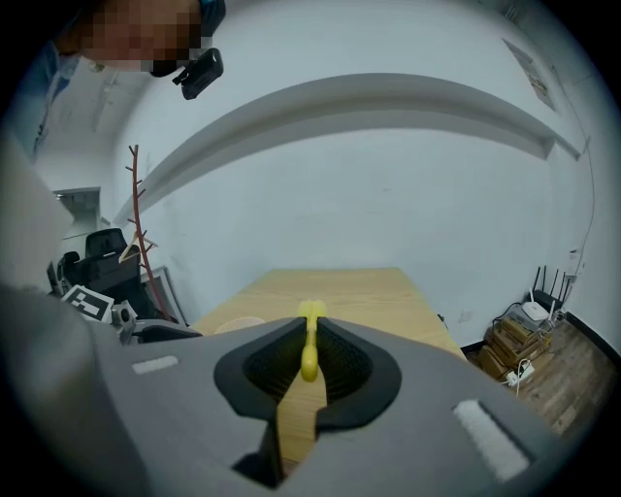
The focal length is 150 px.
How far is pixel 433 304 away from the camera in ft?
1.83

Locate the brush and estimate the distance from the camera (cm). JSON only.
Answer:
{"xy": [309, 365], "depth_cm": 8.0}

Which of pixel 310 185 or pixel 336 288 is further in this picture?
pixel 310 185

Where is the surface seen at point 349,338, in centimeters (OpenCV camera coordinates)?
(2.1, 5.1, 7.2)

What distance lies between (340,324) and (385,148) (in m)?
0.63

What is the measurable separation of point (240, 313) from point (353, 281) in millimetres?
373

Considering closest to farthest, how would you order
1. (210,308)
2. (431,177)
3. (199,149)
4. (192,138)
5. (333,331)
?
(333,331)
(431,177)
(192,138)
(199,149)
(210,308)

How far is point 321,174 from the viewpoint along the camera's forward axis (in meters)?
0.55

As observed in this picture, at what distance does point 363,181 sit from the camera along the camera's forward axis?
519 millimetres

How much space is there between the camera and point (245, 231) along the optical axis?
697 millimetres

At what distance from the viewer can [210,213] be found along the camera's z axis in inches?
28.68

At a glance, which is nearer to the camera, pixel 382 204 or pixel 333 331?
pixel 333 331

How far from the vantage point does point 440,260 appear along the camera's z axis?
509 mm

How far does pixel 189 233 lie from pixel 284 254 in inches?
28.13

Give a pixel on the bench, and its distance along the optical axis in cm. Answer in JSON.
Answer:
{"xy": [359, 290], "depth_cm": 43.1}

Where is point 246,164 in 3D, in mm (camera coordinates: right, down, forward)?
(-308, -385, 611)

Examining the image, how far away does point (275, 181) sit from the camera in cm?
60.1

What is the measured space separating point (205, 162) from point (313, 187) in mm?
671

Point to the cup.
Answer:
(239, 323)

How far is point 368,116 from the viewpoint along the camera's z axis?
1.465ft
